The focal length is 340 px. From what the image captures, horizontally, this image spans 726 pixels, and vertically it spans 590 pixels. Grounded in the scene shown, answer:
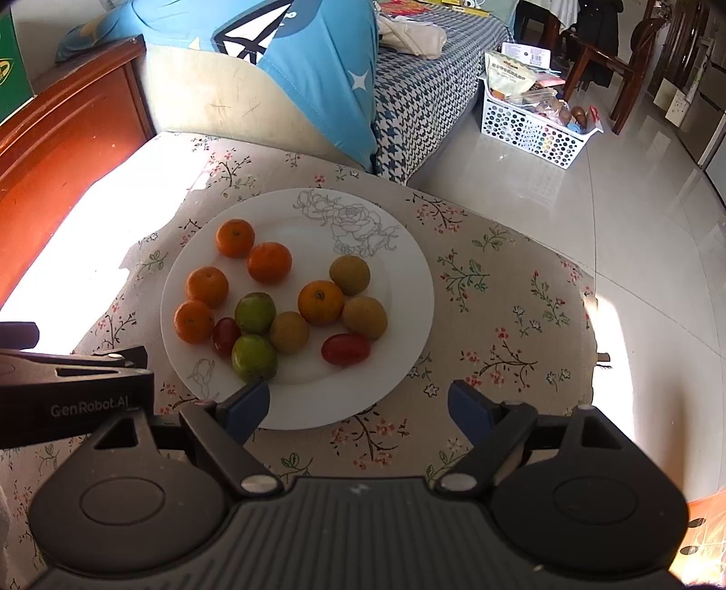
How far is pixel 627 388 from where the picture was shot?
0.546m

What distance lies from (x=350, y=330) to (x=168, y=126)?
15.81 inches

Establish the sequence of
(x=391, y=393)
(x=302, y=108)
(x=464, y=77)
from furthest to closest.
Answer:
(x=464, y=77), (x=302, y=108), (x=391, y=393)

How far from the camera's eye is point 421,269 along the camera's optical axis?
250 mm

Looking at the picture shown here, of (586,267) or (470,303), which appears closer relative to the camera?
(470,303)

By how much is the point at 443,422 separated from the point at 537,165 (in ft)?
3.528

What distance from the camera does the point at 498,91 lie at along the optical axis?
2.754 ft

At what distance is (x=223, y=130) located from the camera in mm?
346

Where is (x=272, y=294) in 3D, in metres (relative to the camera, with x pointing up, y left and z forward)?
(0.008, 0.064, 0.246)

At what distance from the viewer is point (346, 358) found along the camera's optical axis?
0.210 metres

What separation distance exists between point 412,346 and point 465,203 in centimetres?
73.5

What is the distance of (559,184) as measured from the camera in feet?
2.972

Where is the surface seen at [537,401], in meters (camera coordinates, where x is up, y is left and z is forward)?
(-0.070, -0.131, 0.216)

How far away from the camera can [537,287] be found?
0.867 feet

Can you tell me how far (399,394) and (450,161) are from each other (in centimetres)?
91.3

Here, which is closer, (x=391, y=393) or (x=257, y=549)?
(x=257, y=549)

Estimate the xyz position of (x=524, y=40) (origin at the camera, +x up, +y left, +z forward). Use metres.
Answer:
(2.064, -1.298, 1.783)

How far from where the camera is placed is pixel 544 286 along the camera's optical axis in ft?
0.869

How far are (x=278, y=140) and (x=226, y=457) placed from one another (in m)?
0.347

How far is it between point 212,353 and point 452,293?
18.4cm

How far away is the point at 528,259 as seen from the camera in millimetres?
277

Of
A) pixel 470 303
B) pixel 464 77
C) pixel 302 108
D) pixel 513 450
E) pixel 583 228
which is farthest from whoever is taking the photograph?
pixel 583 228

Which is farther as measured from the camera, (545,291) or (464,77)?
(464,77)
